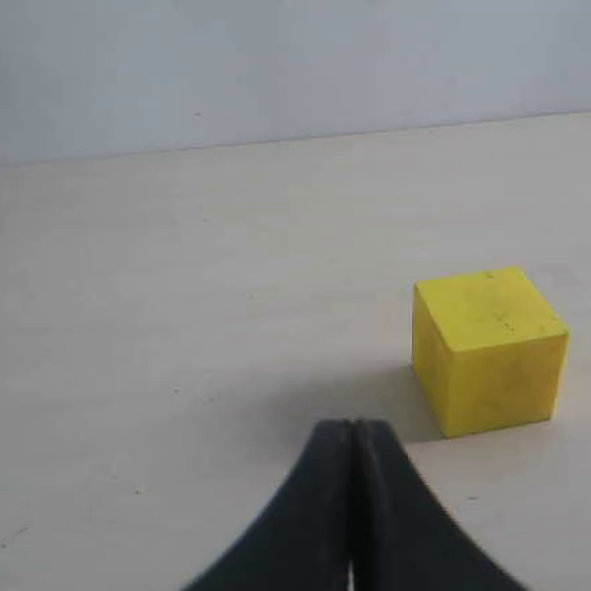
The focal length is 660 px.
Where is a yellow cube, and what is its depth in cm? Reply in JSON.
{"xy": [489, 348], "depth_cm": 31.1}
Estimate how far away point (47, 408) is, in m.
0.372
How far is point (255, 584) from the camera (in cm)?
6.8
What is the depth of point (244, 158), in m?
0.634
